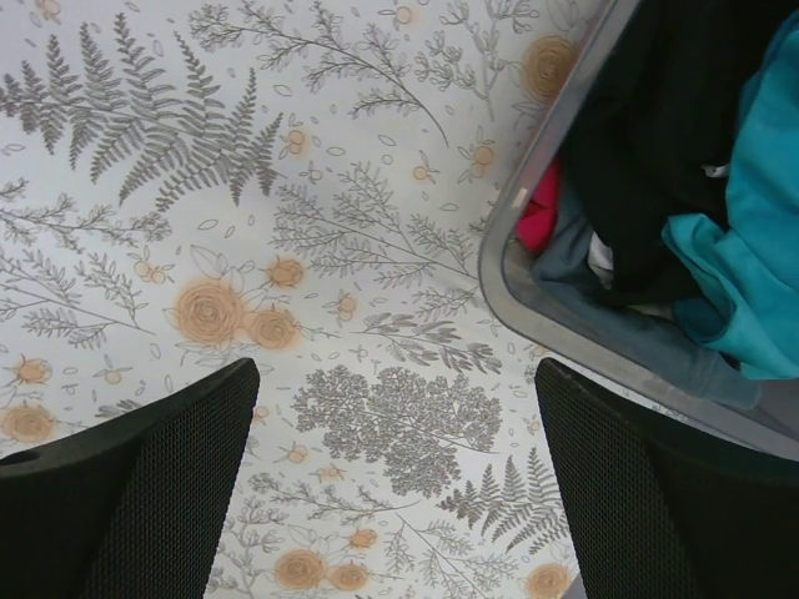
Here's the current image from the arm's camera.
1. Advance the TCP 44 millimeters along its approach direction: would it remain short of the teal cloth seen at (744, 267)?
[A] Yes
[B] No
A
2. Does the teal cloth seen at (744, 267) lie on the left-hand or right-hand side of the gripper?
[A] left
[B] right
B
